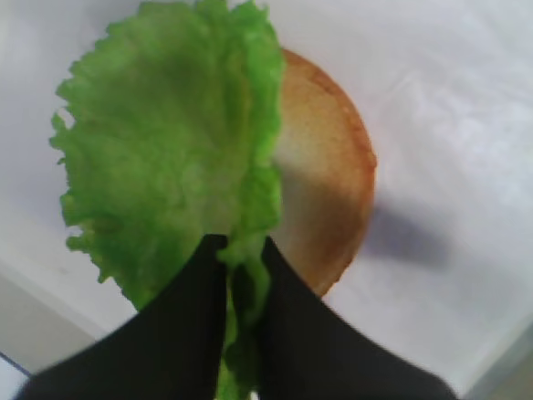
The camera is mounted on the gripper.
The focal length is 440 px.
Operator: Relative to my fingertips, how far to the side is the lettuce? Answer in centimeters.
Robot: Roughly 2.0cm to the left for the lettuce.
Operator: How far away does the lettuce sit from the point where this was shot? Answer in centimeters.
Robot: Roughly 13.1cm from the viewpoint.
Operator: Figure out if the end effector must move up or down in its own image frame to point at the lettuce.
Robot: Up, as the camera sees it.
